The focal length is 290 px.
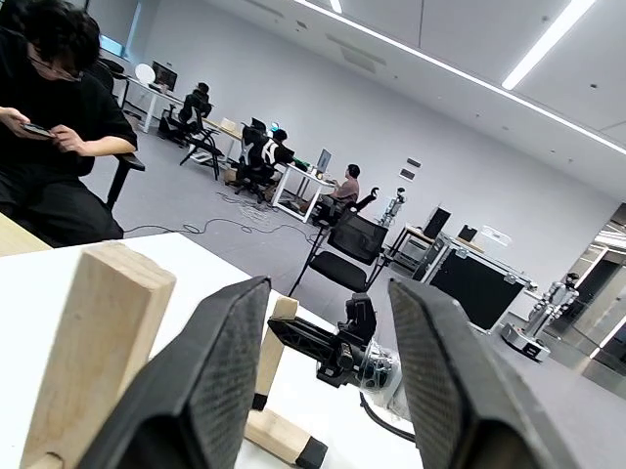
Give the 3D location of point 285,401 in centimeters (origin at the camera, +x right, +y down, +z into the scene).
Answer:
(-5.6, 20.9, 43.3)

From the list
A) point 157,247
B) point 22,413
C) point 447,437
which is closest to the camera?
point 447,437

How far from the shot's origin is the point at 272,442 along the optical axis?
0.356 m

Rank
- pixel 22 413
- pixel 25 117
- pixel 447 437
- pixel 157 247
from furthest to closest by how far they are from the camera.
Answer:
pixel 25 117, pixel 157 247, pixel 22 413, pixel 447 437

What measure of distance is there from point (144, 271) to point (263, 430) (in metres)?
0.298

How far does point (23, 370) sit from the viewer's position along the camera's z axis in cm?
30.4

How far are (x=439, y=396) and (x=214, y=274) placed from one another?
2.170 ft

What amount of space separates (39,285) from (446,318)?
54.0 cm

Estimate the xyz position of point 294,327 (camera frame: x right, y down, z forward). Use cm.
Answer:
(-3.3, 8.1, 34.0)

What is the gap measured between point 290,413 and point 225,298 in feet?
1.314

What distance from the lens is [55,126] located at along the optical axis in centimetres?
98.4

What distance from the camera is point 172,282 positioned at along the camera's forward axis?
141 millimetres

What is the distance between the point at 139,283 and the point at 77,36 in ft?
3.978

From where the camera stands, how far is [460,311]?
7.1 centimetres

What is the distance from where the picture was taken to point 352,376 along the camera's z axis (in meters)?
0.322

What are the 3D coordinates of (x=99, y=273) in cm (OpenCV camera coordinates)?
(-9.9, 0.7, 13.1)

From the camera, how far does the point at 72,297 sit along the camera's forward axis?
133 millimetres

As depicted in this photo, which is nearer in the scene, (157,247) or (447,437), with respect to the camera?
(447,437)

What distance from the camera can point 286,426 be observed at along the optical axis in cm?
38.3

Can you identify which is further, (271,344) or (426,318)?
(271,344)

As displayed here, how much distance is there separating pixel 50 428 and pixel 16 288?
368 mm

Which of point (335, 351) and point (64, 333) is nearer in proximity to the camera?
point (64, 333)

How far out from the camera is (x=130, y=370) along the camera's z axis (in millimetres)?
139
